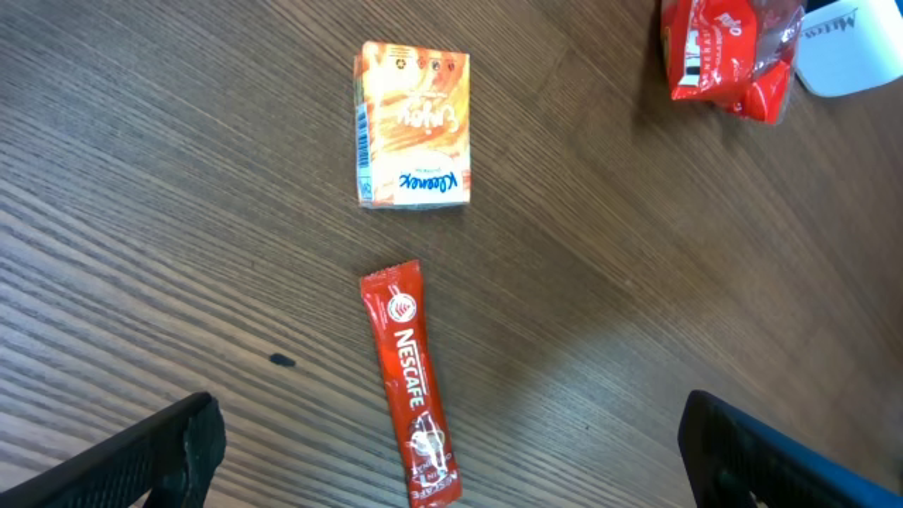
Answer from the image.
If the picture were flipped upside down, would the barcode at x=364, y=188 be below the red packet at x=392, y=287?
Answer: Yes
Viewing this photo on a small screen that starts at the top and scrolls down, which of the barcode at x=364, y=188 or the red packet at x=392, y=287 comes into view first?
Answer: The barcode
